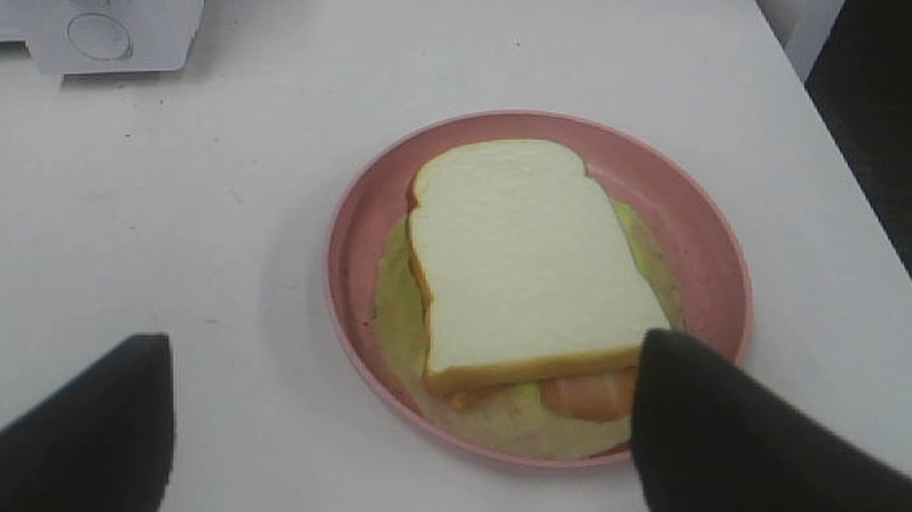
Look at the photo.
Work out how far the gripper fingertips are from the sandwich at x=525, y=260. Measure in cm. about 26.1cm
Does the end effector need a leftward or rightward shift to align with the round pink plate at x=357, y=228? left
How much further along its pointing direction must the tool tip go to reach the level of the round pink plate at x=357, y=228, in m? about 0.296m
